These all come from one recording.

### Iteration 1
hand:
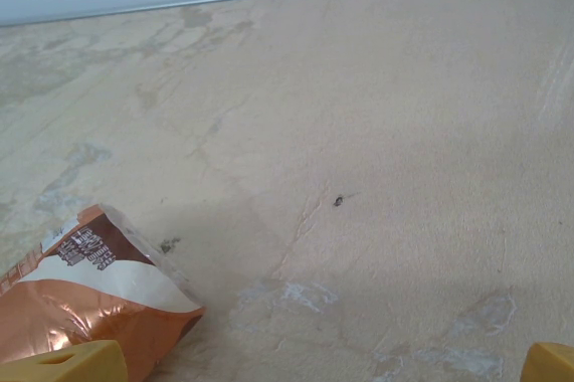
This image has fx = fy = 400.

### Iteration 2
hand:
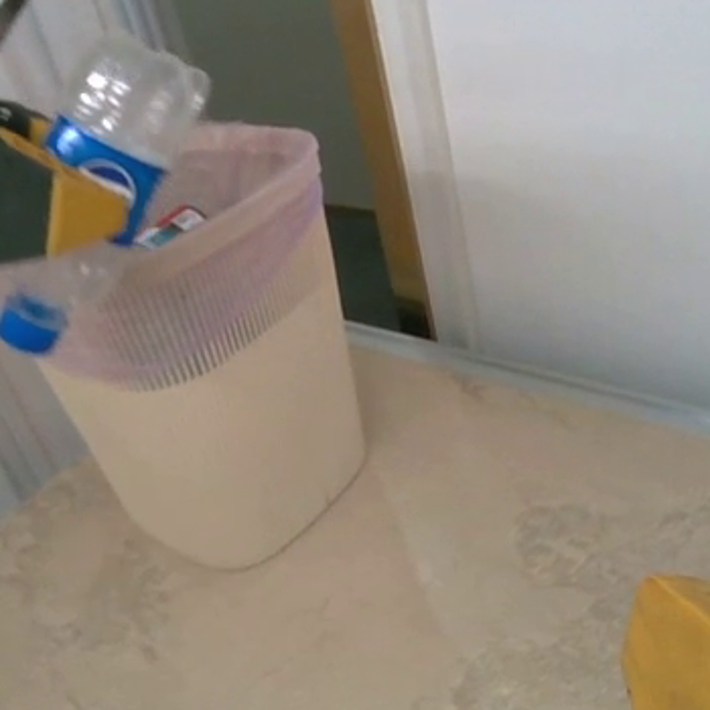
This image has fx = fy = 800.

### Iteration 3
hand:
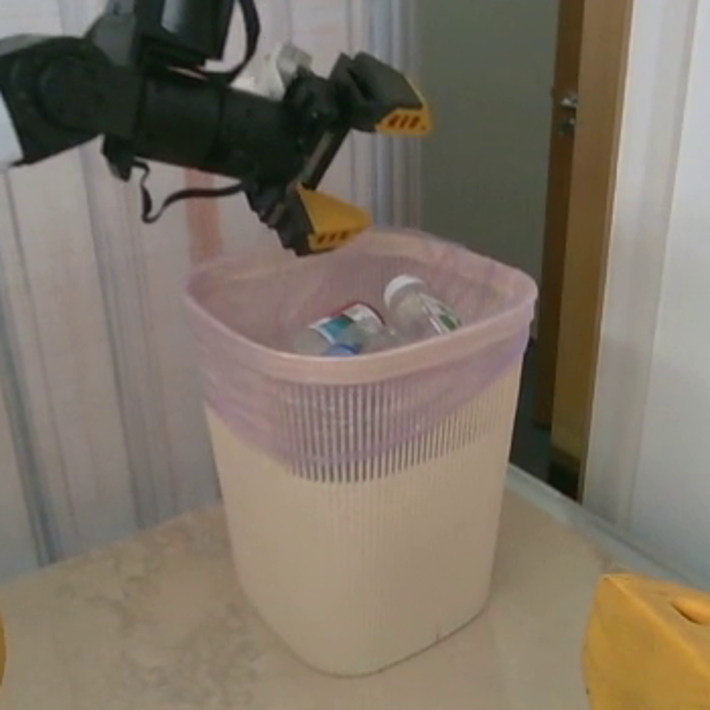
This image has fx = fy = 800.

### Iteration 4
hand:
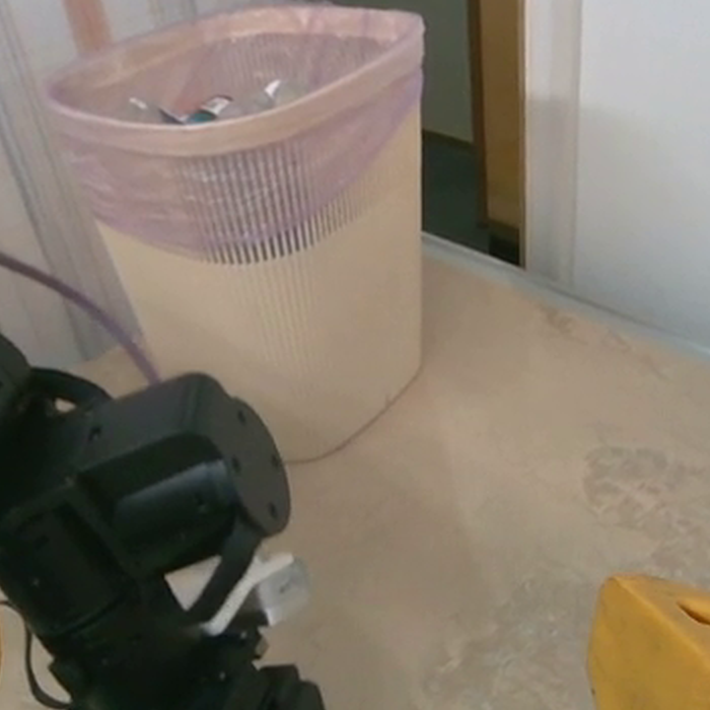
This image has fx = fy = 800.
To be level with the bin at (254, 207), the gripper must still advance seventeen inches.
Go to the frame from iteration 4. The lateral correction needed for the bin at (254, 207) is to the left.
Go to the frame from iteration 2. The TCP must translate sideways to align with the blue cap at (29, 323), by six inches left.
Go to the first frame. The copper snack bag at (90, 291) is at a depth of five inches.
